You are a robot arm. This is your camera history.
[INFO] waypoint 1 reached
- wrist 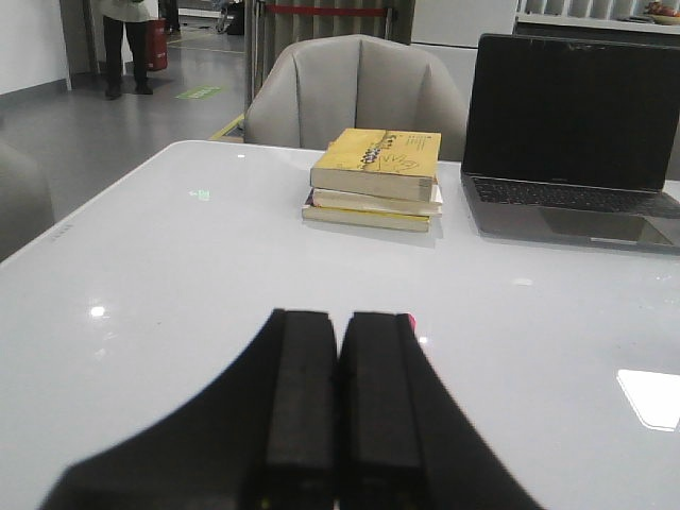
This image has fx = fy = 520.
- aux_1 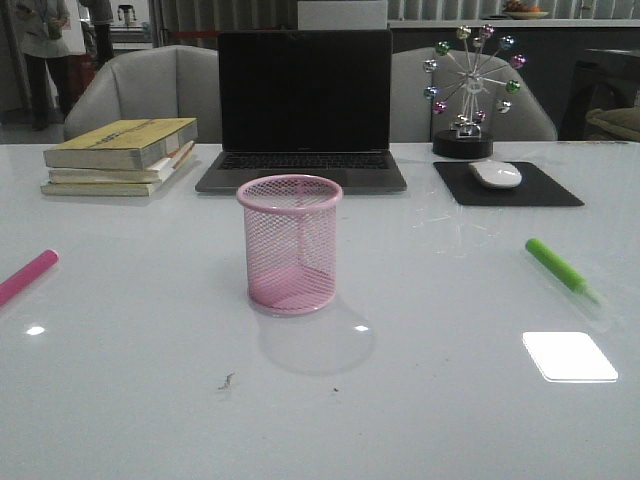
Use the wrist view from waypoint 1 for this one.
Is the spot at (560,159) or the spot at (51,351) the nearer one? spot at (51,351)
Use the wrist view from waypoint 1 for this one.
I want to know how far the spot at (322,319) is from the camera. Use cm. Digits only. 11.0
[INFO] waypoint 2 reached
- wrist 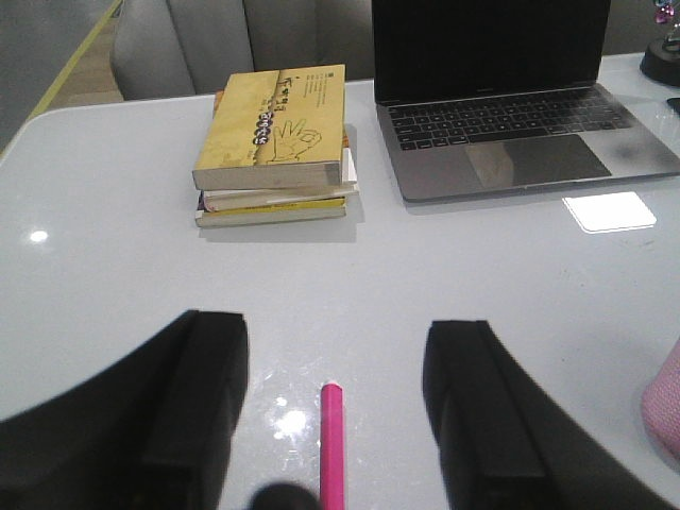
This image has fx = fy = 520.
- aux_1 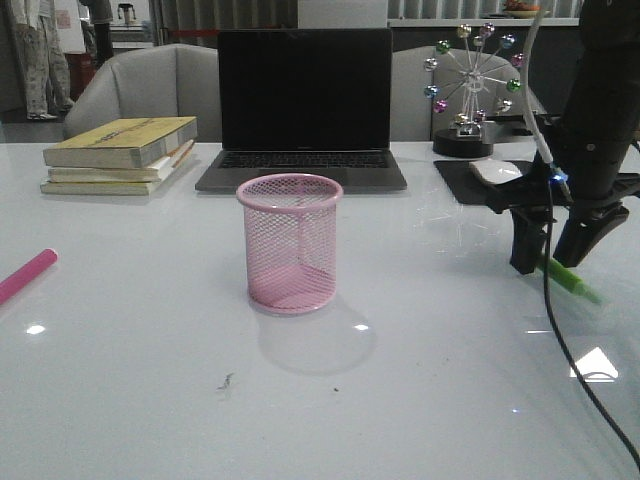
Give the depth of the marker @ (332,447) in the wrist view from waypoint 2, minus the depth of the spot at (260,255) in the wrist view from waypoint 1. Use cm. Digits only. -20.1
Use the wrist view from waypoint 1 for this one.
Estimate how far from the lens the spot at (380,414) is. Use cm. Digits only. 7.9
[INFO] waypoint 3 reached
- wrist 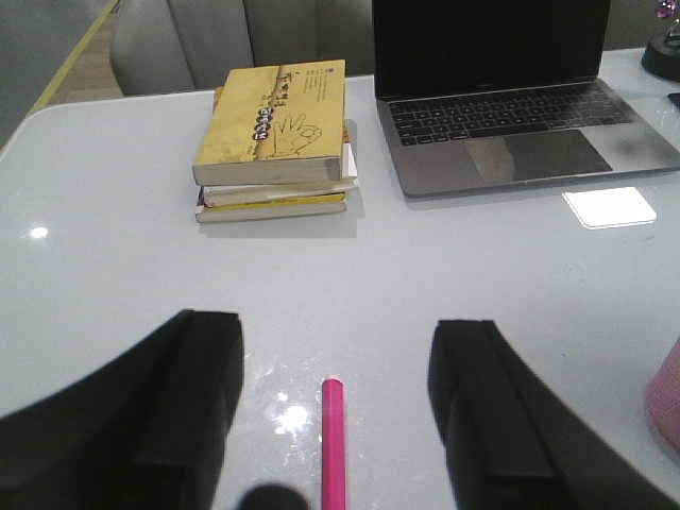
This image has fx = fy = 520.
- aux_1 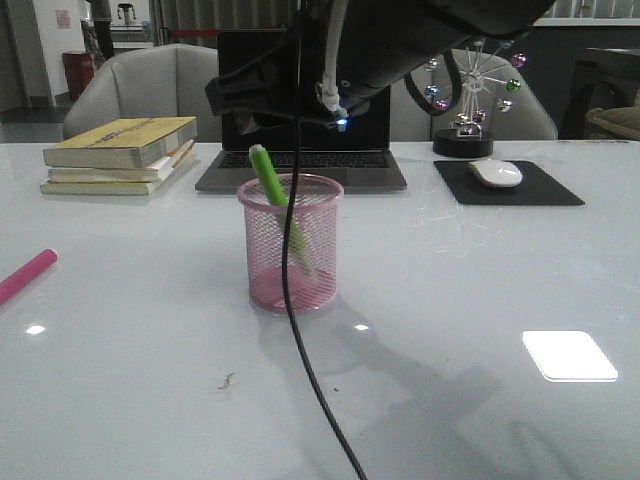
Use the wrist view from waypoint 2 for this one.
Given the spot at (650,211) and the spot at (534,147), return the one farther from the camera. spot at (534,147)
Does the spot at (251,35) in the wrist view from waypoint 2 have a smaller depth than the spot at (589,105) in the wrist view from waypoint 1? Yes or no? no
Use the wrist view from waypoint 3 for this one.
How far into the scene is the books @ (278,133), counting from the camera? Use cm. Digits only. 53.1
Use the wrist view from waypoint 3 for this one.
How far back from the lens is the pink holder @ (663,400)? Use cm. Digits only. 34.0
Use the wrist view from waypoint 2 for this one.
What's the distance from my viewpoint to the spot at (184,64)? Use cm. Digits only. 94.9
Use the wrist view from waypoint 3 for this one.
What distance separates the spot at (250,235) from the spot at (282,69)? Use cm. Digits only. 24.0
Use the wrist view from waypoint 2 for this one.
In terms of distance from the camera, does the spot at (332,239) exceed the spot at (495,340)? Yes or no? yes
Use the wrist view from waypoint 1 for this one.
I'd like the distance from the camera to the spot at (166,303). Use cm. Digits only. 45.1
